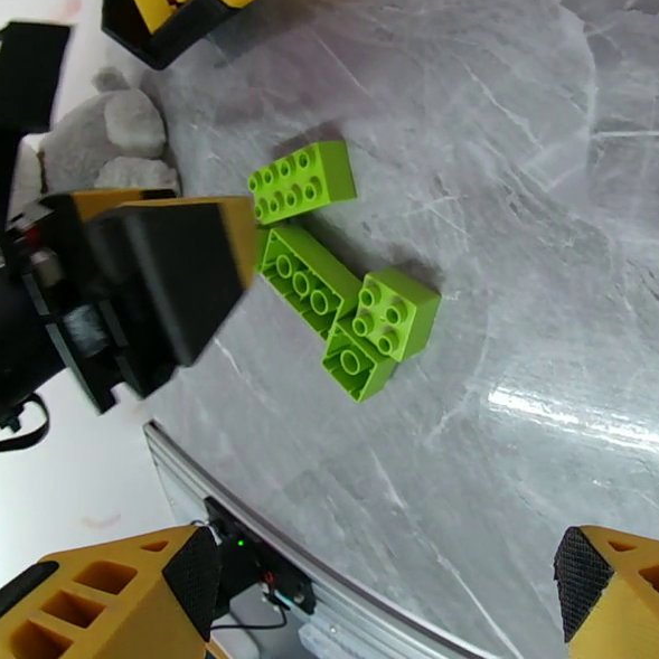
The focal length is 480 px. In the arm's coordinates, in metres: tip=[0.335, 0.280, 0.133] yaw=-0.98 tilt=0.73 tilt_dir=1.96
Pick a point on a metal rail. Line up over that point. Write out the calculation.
Metal rail: pixel (322, 584)
Spot straight below the gripper: (593, 365)
Offset right in the picture ≈ -0.196 m
Offset up in the picture ≈ -0.292 m
Picture right, in the arm's axes = (cos(yaw), sin(yaw)) = (cos(-0.98), sin(-0.98)) = (0.557, -0.830)
Picture up, in the arm's axes = (-sin(yaw), cos(yaw)) = (0.830, 0.557)
Move = offset right × picture right + offset up × picture up = -0.196 × (0.557, -0.830) + (-0.292) × (0.830, 0.557) = (-0.352, 0.000) m
Goal = tip + move = (0.335, 0.280) + (-0.352, 0.000) = (-0.017, 0.280) m
Length of the move = √((-0.352)² + 0.000²) = 0.352 m
Lined up to begin with (within 0.02 m)? 0.352 ≥ 0.02, so no
